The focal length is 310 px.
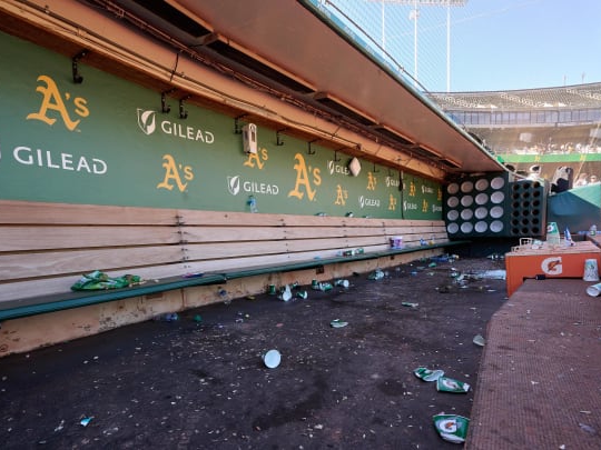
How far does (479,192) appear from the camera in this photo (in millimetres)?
10083

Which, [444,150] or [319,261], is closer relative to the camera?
[319,261]

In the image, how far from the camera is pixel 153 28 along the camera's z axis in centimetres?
295

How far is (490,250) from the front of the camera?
9858 millimetres

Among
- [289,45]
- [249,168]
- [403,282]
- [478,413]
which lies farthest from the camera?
[403,282]

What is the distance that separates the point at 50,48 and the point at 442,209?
11.0 meters

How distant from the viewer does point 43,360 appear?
2059mm

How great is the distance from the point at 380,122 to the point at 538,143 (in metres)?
46.9

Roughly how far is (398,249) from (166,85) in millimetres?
5482

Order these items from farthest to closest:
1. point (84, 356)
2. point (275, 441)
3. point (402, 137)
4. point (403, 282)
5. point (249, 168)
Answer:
point (402, 137)
point (403, 282)
point (249, 168)
point (84, 356)
point (275, 441)

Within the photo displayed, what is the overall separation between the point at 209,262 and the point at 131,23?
2442 mm

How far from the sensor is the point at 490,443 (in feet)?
2.61

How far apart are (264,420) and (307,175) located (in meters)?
4.40

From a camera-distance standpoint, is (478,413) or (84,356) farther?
(84,356)

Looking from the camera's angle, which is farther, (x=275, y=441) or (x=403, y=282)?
(x=403, y=282)

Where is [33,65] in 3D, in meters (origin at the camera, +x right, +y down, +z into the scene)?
(-2.18, -1.31, 2.46)

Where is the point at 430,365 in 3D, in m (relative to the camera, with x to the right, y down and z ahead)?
(0.84, 0.91, 2.09)

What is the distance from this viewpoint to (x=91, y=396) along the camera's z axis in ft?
5.35

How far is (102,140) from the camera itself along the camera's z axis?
9.42ft

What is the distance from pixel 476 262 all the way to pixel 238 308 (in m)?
7.01

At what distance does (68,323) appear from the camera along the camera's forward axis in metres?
2.44

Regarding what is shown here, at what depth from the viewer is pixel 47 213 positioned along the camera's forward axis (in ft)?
7.67

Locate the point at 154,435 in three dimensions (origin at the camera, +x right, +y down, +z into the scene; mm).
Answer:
(-644, 923, 1349)
